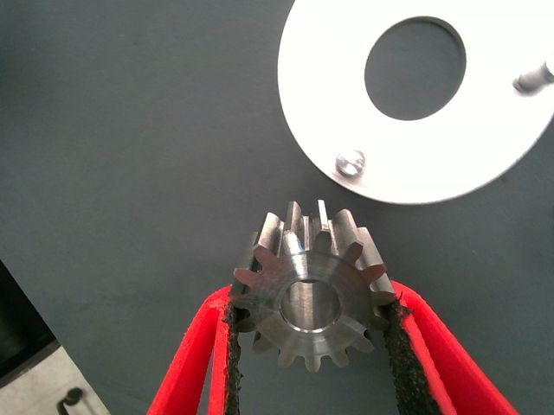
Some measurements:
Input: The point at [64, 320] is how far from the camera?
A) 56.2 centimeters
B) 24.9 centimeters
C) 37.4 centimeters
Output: B)
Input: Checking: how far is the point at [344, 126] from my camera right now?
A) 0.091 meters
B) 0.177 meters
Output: B)
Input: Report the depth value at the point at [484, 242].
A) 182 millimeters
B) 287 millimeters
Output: A)
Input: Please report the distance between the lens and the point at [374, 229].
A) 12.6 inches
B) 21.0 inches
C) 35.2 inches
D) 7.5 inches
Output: D)
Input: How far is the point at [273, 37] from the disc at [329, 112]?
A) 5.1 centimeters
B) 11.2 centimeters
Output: A)
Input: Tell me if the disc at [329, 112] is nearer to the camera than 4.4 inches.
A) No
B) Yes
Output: A)
